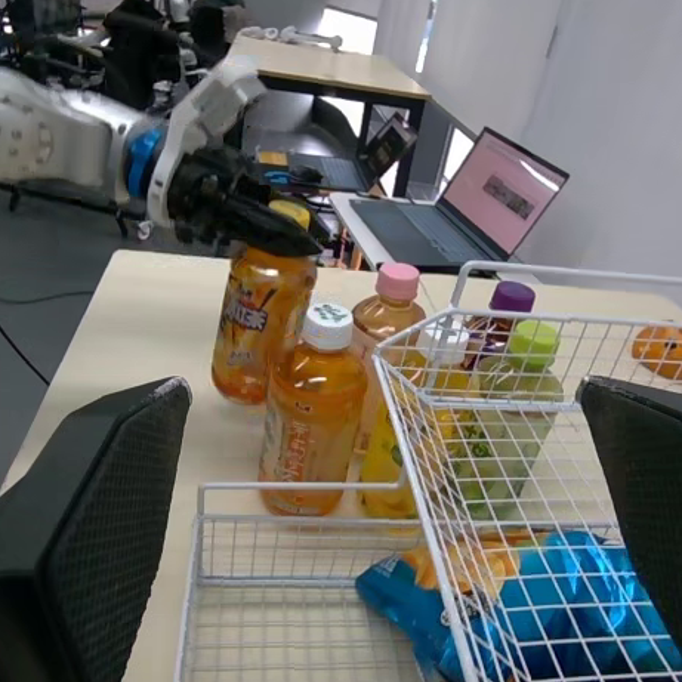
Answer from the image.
If the white cap seen at (327, 330) were put where the laptop seen at (505, 187) is and the laptop seen at (505, 187) where the white cap seen at (327, 330) is, would the laptop seen at (505, 187) be moving away from the camera?
no
Scanning the photo from top to bottom, do you reach the laptop seen at (505, 187) after the white cap seen at (327, 330)?
no
After trading the spots of the white cap seen at (327, 330) and the laptop seen at (505, 187), which way would the white cap seen at (327, 330) have moved in the picture, left or right?
right
At a constant speed, which of the laptop seen at (505, 187) or the white cap seen at (327, 330) would the camera reach later if heading straight for it?
the laptop
Suppose the white cap seen at (327, 330) is pushed on its left side, camera view. Does it slide toward the yellow bottle seen at (432, 364)?
yes
Which image direction, left or right, takes a centred tool toward the laptop seen at (505, 187)?
right
